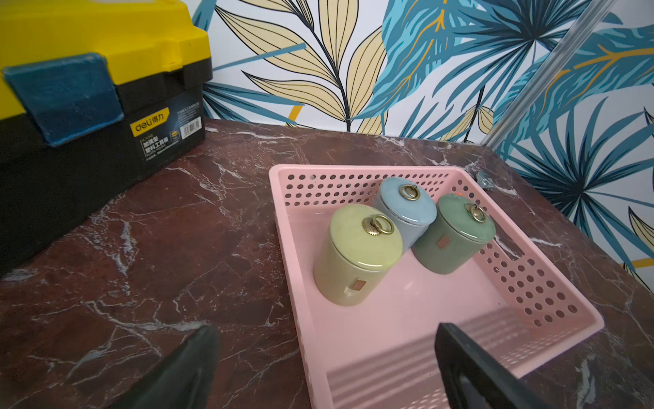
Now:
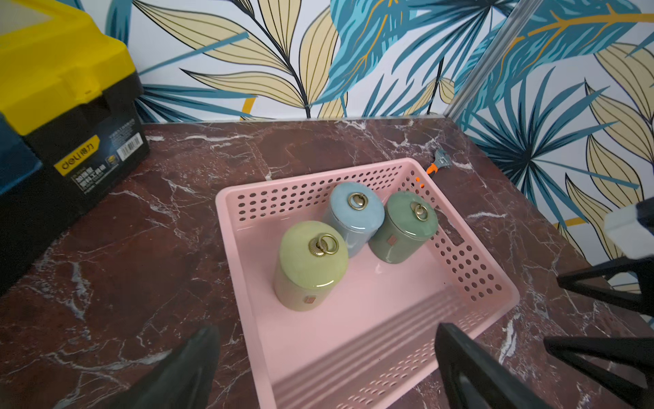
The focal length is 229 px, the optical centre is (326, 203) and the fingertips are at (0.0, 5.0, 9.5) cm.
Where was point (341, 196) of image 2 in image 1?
[392, 187]
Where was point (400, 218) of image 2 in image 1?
[454, 218]
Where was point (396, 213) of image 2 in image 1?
[449, 213]
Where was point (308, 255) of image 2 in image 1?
[362, 233]
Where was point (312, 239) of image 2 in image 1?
[365, 218]
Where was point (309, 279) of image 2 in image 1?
[363, 257]
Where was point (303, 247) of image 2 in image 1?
[356, 225]
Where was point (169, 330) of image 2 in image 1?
[205, 300]
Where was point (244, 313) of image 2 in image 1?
[296, 284]
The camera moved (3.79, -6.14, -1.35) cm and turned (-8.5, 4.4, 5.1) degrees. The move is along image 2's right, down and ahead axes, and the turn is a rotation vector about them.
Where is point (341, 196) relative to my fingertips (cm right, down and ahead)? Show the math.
Same point in image 1: (392, 187)
Lens distortion: small
With the camera's turn undone = (392, 187) rotated by (8.5, -4.4, -5.1) degrees = (371, 148)
Parallax in y = 148 - 196 = -48 px
Pixels from centre = 148 - 203 = -55 px
Depth = (focal length * move down - pixels from centre * move ahead) / parallax = (229 * (-6.14) - (-55) * (-1.35)) / (-48) = (-1406.06 - 74.25) / (-48) = -1480.31 / (-48) = 30.8 cm
Right of the camera = (x - centre x) * depth / focal length = (341 - 326) * 30.8 / 229 = 2.0 cm
Down from the camera = (y - centre y) * depth / focal length = (196 - 203) * 30.8 / 229 = -0.9 cm
From the fingertips = (right, down, depth) - fingertips = (2.0, -0.9, 30.8) - (0.0, 5.0, 9.5) = (2.0, -5.9, 21.3) cm
Would closing now pinch that exact spot? no
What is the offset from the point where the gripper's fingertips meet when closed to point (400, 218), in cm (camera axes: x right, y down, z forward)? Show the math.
Same point in image 1: (454, 218)
Lens distortion: small
With the camera's turn undone = (454, 218) rotated by (8.5, -4.4, -5.1) degrees = (432, 174)
Parallax in y = 174 - 218 = -44 px
Pixels from centre = 174 - 203 = -29 px
Depth = (focal length * move down - pixels from centre * move ahead) / parallax = (229 * (-6.14) - (-29) * (-1.35)) / (-44) = (-1406.06 - 39.15) / (-44) = -1445.21 / (-44) = 32.8 cm
Right of the camera: about 10.6 cm
Down from the camera: about 2.0 cm
From the fingertips = (right, down, depth) - fingertips = (10.6, 2.0, 32.8) - (0.0, 5.0, 9.5) = (10.6, -3.0, 23.3) cm
Would closing now pinch that exact spot? no
